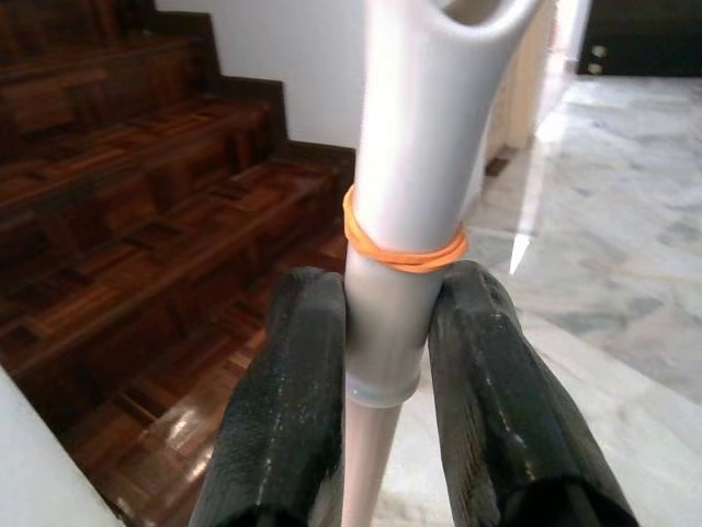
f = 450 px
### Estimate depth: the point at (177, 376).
84.8 centimeters

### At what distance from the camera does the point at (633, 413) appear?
92.8 centimeters

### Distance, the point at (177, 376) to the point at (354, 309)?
85.9 centimeters

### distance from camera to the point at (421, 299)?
8.4 centimeters

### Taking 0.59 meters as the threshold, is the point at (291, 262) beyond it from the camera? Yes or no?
yes

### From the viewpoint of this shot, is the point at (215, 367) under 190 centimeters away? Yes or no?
yes

